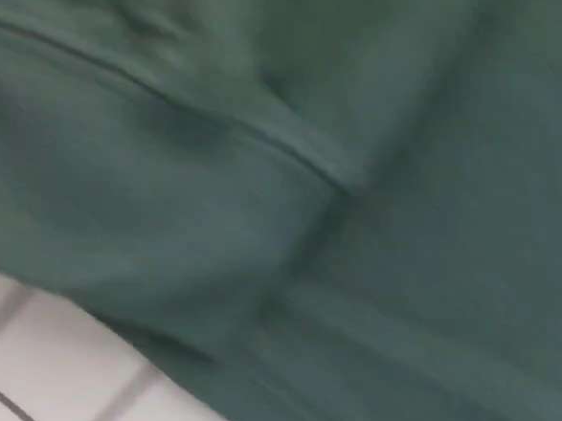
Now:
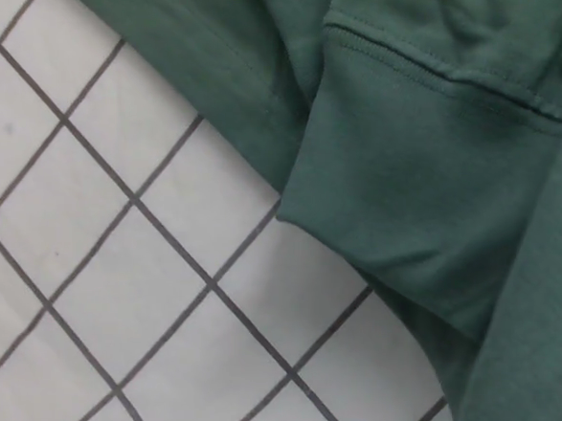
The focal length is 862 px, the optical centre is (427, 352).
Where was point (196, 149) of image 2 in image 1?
out of view
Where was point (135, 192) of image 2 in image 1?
out of view
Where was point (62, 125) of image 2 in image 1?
out of view
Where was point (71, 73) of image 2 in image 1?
out of view
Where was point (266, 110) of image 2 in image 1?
out of view
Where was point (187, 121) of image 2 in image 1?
out of view
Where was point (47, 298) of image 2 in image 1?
out of view
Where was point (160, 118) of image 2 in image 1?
out of view
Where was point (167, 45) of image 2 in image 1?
out of view
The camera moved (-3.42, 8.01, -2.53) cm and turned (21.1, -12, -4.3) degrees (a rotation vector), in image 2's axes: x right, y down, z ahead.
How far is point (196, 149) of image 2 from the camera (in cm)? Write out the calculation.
Match in image 1: out of view, so can't triangulate
Estimated depth ≈ 26.9 cm
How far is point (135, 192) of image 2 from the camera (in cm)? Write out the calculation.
Match in image 1: out of view, so can't triangulate
Estimated depth ≈ 27.6 cm
